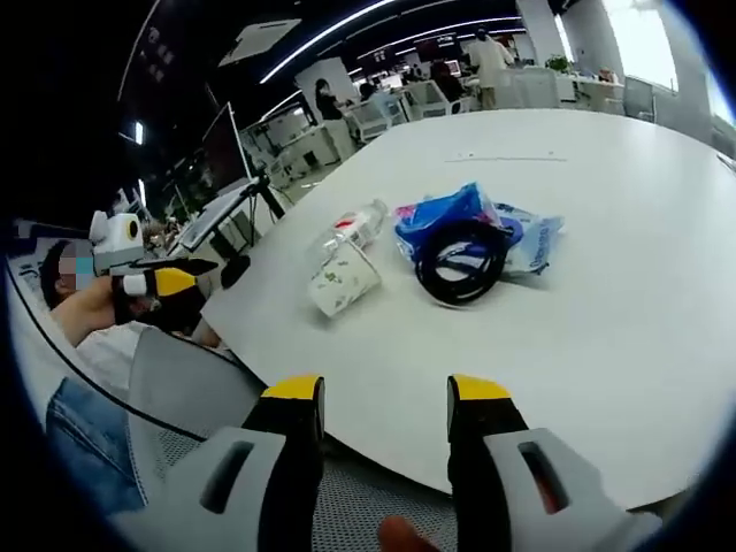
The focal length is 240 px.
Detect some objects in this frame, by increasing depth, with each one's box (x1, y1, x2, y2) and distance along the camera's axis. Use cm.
blue plastic package: [394, 183, 564, 275]; 25.1 cm
black cable coil: [415, 220, 507, 306]; 27.6 cm
white paper cup: [308, 240, 381, 317]; 28.2 cm
clear plastic bottle: [307, 199, 389, 276]; 36.4 cm
black monitor: [202, 102, 253, 191]; 57.6 cm
white office chair: [404, 80, 471, 121]; 219.1 cm
white office chair: [347, 101, 391, 143]; 273.0 cm
white office chair: [267, 152, 291, 189]; 423.9 cm

